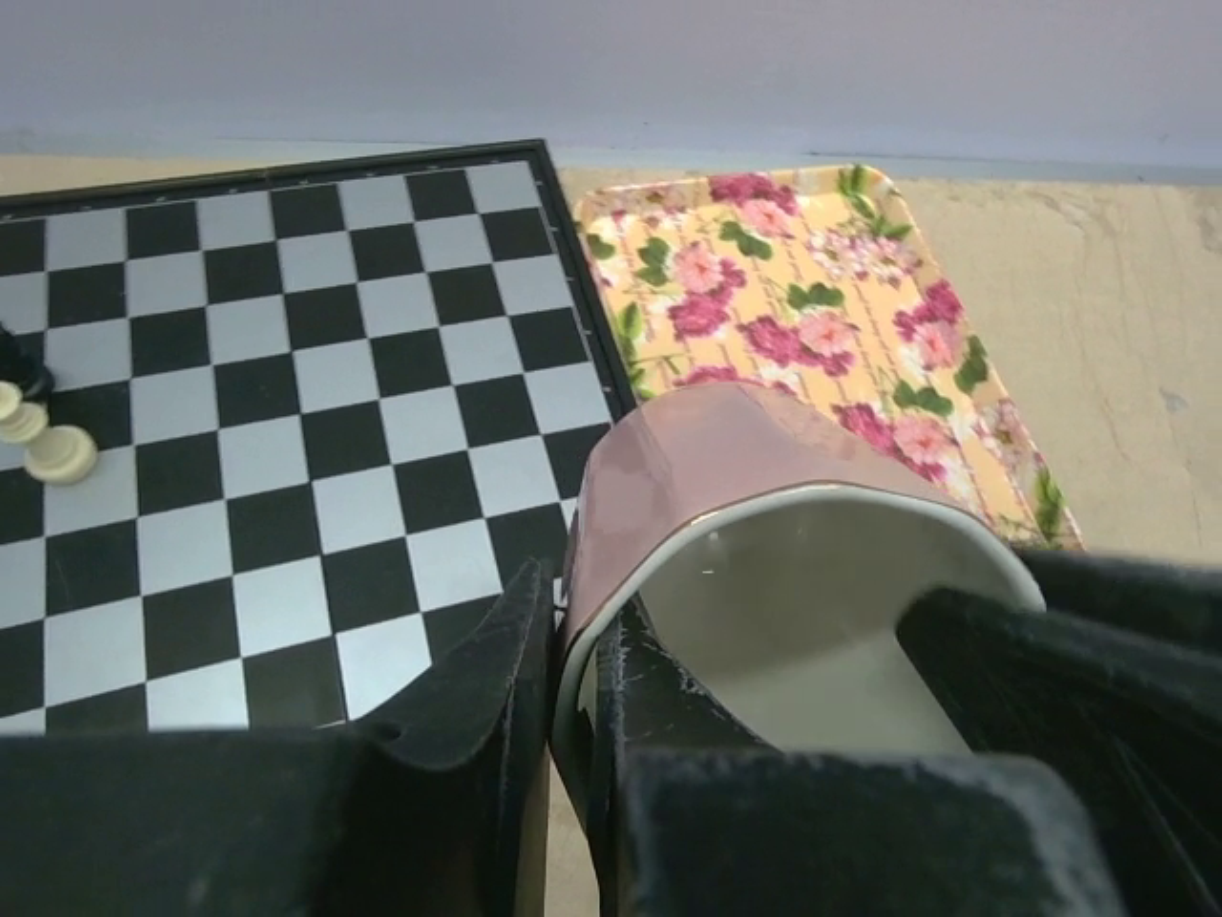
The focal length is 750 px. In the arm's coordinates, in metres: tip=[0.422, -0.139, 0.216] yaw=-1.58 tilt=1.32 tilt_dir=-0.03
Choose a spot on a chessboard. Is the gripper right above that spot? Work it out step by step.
Chessboard: pixel (340, 377)
Spot straight below the gripper: (581, 587)
Offset right in the picture ≈ -0.108 m
Offset up in the picture ≈ 0.156 m
Picture right, in the arm's axes = (cos(yaw), sin(yaw)) = (cos(-1.58), sin(-1.58)) = (-0.009, -1.000)
Picture up, in the arm's axes = (-sin(yaw), cos(yaw)) = (1.000, -0.009)
Move = offset right * picture right + offset up * picture up = -0.108 * (-0.009, -1.000) + 0.156 * (1.000, -0.009) = (0.157, 0.107) m
Target = tip + move = (0.422, -0.139) + (0.157, 0.107) = (0.579, -0.032) m
Distance to move = sqrt(0.157^2 + 0.107^2) = 0.190 m
Lined up (within 0.02 m)? 0.190 >= 0.02, so no
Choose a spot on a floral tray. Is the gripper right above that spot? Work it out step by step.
Floral tray: pixel (795, 281)
Spot straight below the gripper: (581, 587)
Offset right in the picture ≈ 0.134 m
Offset up in the picture ≈ 0.255 m
Picture right, in the arm's axes = (cos(yaw), sin(yaw)) = (cos(-1.58), sin(-1.58)) = (-0.009, -1.000)
Picture up, in the arm's axes = (-sin(yaw), cos(yaw)) = (1.000, -0.009)
Move = offset right * picture right + offset up * picture up = 0.134 * (-0.009, -1.000) + 0.255 * (1.000, -0.009) = (0.254, -0.136) m
Target = tip + move = (0.422, -0.139) + (0.254, -0.136) = (0.676, -0.275) m
Distance to move = sqrt(0.254^2 + (-0.136)^2) = 0.288 m
Lined up (within 0.02 m)? 0.288 >= 0.02, so no
